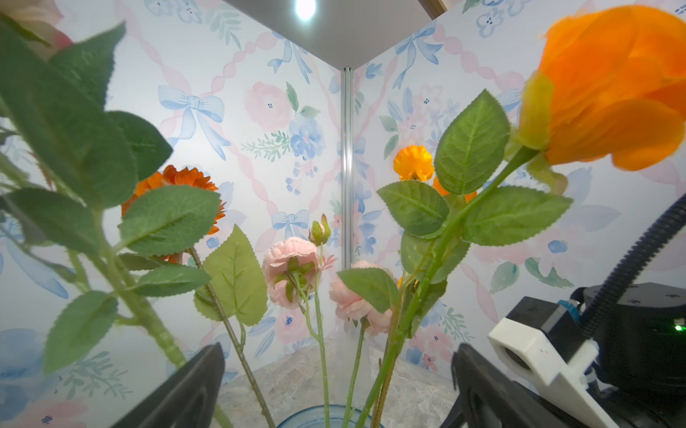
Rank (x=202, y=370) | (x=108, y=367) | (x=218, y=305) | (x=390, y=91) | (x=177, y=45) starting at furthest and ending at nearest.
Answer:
(x=390, y=91), (x=177, y=45), (x=108, y=367), (x=218, y=305), (x=202, y=370)

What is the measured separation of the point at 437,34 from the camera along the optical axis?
697 mm

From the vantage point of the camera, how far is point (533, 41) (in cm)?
53.9

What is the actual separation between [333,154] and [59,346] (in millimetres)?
873

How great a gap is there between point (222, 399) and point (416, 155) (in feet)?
2.092

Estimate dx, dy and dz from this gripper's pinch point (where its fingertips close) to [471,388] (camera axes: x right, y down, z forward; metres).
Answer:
(0.047, 0.003, -0.012)

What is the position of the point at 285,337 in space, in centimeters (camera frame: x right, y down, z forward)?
(-16.2, 34.6, 75.5)

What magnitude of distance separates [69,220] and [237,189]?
23.28 inches

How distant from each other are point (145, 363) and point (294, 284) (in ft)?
1.611

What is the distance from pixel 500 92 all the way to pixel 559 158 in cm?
62.3

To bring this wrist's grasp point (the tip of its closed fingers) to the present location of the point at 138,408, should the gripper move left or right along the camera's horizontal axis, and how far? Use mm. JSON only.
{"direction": "left", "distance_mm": 52}

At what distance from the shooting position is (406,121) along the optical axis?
0.774 metres

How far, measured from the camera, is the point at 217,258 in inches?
9.35

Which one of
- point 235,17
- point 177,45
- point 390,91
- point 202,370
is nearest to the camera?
point 202,370

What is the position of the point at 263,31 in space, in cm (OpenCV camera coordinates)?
(-22.2, -53.1, 72.1)

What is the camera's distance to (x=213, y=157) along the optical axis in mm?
620

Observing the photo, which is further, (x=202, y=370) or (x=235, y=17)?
(x=235, y=17)

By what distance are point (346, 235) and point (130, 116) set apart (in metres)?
0.845

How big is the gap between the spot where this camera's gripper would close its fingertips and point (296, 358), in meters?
0.712

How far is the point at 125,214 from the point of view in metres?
0.105

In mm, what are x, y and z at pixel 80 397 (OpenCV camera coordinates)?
(-474, 307, 440)

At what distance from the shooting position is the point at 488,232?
122 millimetres

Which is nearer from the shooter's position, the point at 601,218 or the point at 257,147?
the point at 601,218

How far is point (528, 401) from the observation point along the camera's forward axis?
0.064m

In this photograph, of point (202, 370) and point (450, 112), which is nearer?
point (202, 370)

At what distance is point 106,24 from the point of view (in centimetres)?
48.3

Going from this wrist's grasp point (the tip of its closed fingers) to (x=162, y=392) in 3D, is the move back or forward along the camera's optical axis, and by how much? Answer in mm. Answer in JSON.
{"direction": "back", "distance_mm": 26}
